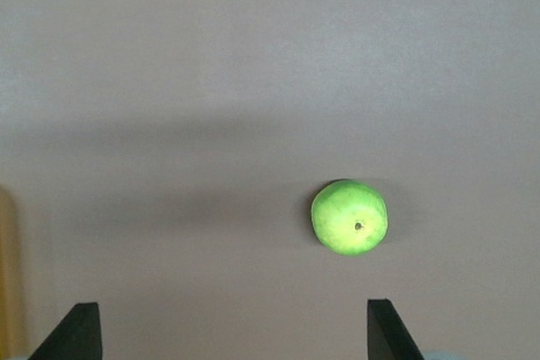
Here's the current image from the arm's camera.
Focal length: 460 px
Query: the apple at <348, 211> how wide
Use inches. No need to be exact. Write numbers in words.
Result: three inches
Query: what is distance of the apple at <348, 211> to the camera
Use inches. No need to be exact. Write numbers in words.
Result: eighteen inches
